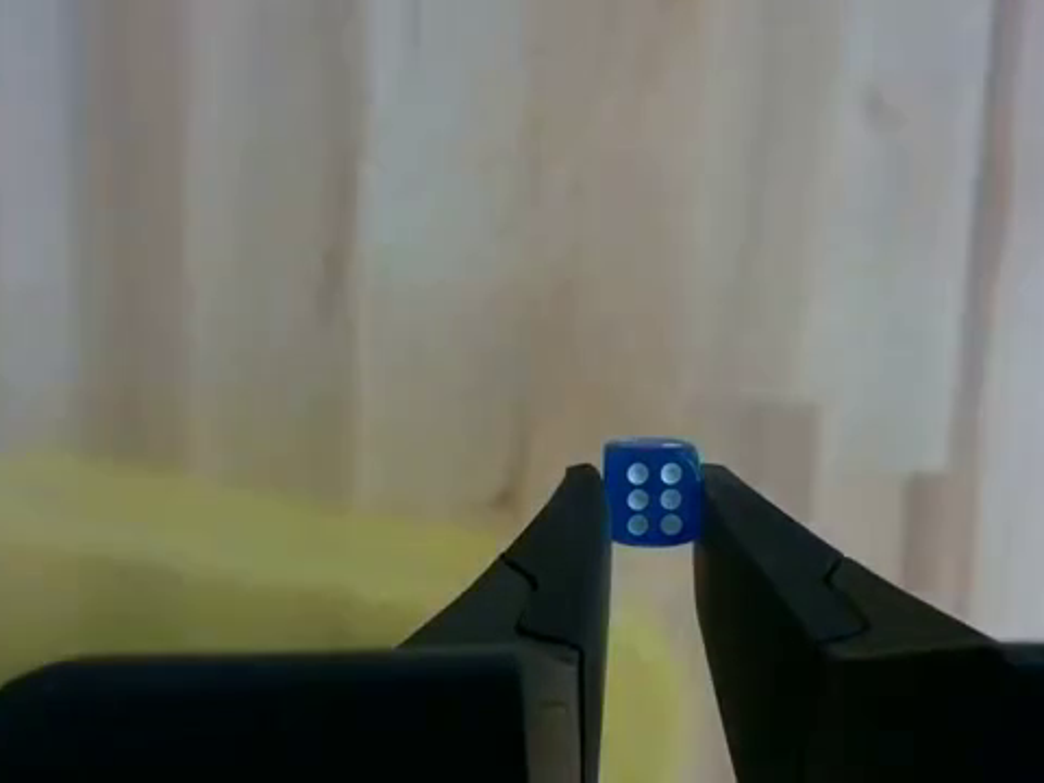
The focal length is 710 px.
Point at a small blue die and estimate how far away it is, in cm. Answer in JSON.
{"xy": [651, 464], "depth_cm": 10.5}
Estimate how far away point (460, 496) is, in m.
0.20
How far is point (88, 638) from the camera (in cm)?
19.1
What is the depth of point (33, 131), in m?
0.18
